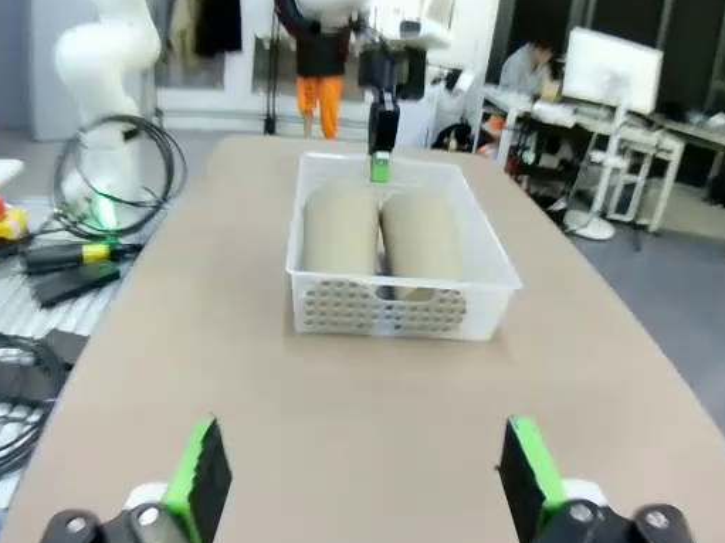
Q: Tell which is farther away: the basket at (397, 306) or the spot at (619, 128).
(A) the spot at (619, 128)
(B) the basket at (397, 306)
A: (A) the spot at (619, 128)
Q: the spot at (322, 529) vs the spot at (590, 416), which is further away
(A) the spot at (322, 529)
(B) the spot at (590, 416)
A: (B) the spot at (590, 416)
Q: State how much farther from the camera the spot at (511, 68) is than the spot at (302, 342).
(A) 466.0 centimetres
(B) 306.0 centimetres
A: (B) 306.0 centimetres
Q: What's the 3D distance the basket at (397, 306) to the spot at (322, 529)?
(A) 65.6 centimetres
(B) 22.0 centimetres
(C) 38.0 centimetres
(D) 113.3 centimetres
A: (B) 22.0 centimetres
Q: Depth estimate for the spot at (19, 122), please.
(A) 383.0 centimetres
(B) 239.7 centimetres
A: (A) 383.0 centimetres
Q: Distance, the spot at (163, 455) to the spot at (302, 342)?
(A) 17.5 centimetres
(B) 33.0 centimetres
A: (A) 17.5 centimetres
